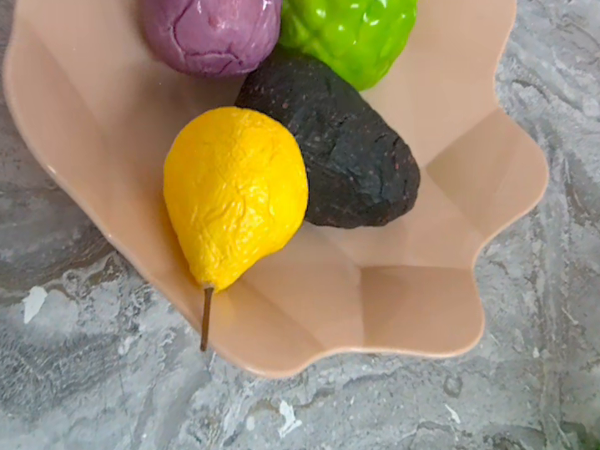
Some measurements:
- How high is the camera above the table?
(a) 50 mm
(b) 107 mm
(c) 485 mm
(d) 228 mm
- (d)
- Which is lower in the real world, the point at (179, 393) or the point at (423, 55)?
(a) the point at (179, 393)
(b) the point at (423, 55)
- (a)
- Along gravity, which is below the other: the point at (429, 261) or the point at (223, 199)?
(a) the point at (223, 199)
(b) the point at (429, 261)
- (b)
